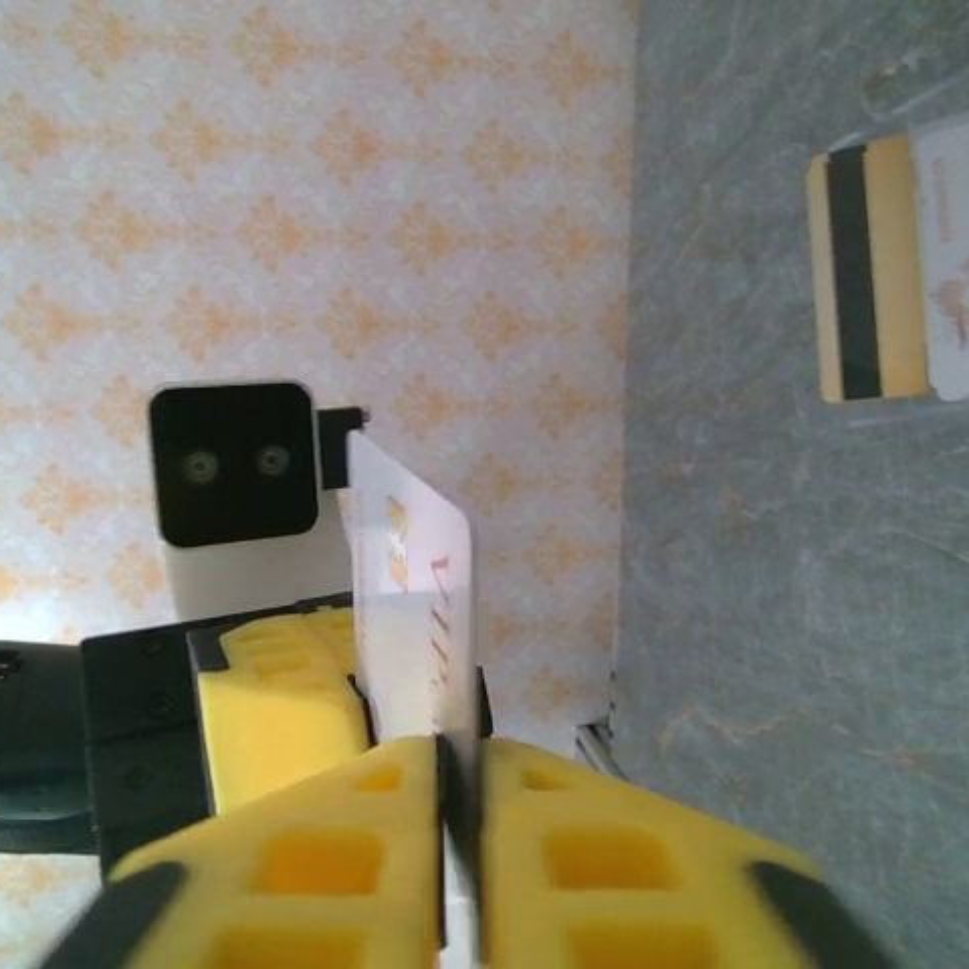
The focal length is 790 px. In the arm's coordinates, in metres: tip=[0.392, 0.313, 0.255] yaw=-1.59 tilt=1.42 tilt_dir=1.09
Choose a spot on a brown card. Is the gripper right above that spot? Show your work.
Brown card: at (863, 269)
Where the gripper would land: right of the picture
Offset right in the picture ≈ -0.148 m
Offset up in the picture ≈ 0.107 m
Picture right, in the arm's axes = (cos(yaw), sin(yaw)) = (cos(-1.59), sin(-1.59)) = (-0.019, -1.000)
Picture up, in the arm's axes = (-sin(yaw), cos(yaw)) = (1.000, -0.019)
Move = offset right × picture right + offset up × picture up = -0.148 × (-0.019, -1.000) + 0.107 × (1.000, -0.019) = (0.110, 0.146) m
Goal = tip + move = (0.392, 0.313) + (0.110, 0.146) = (0.502, 0.459) m
Length of the move = √(0.110² + 0.146²) = 0.183 m
Lined up (within 0.02 m)? 0.183 ≥ 0.02, so no
